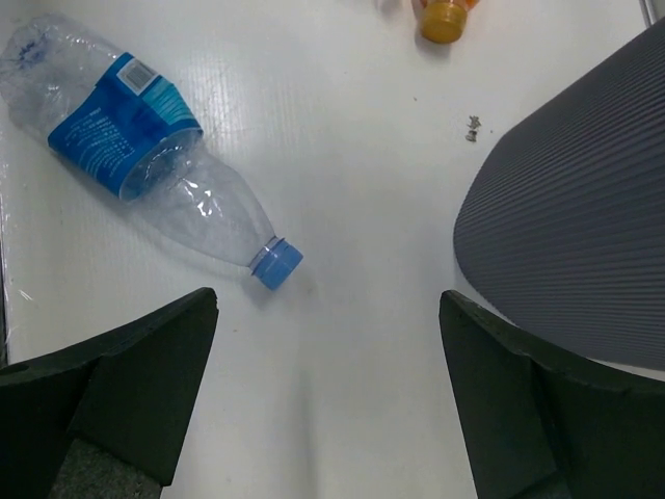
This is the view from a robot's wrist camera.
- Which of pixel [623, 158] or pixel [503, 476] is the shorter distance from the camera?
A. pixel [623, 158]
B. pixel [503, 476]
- B
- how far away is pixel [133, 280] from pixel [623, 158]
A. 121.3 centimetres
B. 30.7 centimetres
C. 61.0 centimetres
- B
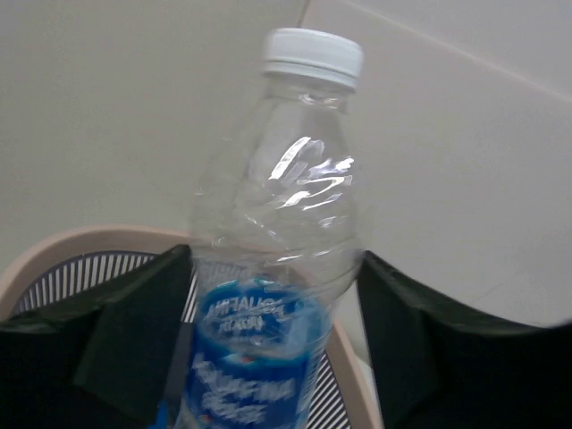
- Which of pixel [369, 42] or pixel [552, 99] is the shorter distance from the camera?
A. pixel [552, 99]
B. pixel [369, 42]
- A
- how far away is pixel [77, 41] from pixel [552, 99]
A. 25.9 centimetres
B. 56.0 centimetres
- B
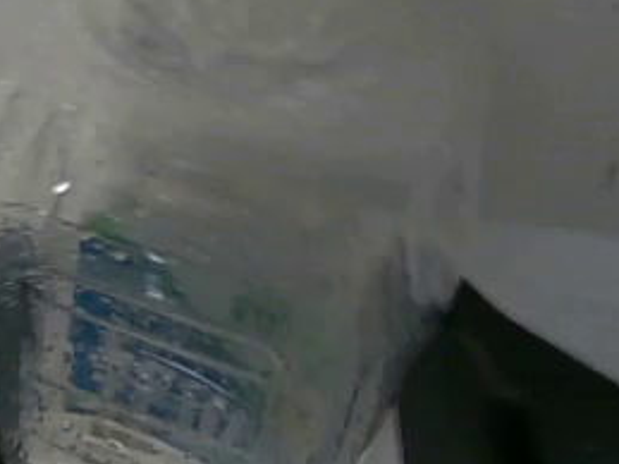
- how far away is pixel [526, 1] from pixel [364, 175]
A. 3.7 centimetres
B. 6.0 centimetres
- A
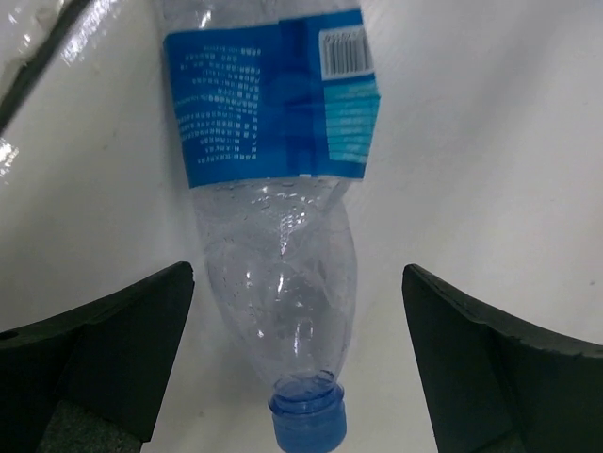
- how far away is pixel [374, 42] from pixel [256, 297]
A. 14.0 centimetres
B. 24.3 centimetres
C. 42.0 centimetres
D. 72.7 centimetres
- A
